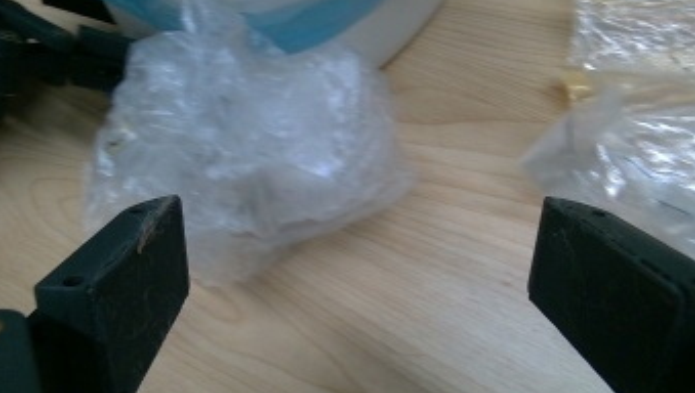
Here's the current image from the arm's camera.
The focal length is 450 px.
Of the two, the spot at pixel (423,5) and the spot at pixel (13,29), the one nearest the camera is the spot at pixel (13,29).
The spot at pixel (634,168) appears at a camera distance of 17.0 cm.
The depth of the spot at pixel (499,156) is 18.3 cm.
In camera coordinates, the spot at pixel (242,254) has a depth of 13.8 cm.
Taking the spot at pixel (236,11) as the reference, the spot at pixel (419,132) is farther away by 5.1 cm.
